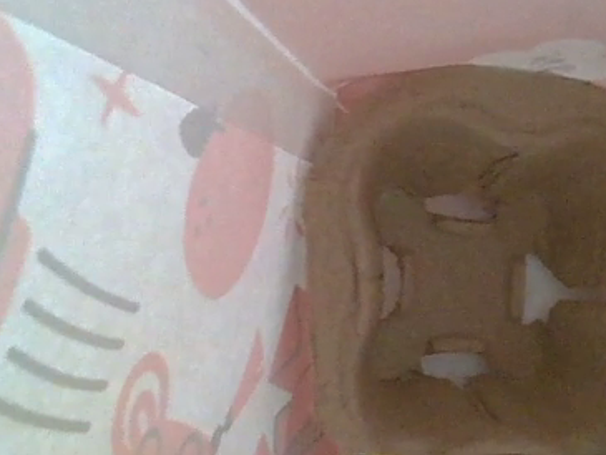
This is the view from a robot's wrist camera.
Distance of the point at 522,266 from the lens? 7.6 in
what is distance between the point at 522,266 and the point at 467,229 0.8 in
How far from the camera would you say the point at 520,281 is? 7.6 in
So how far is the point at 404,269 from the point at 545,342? 1.9 in
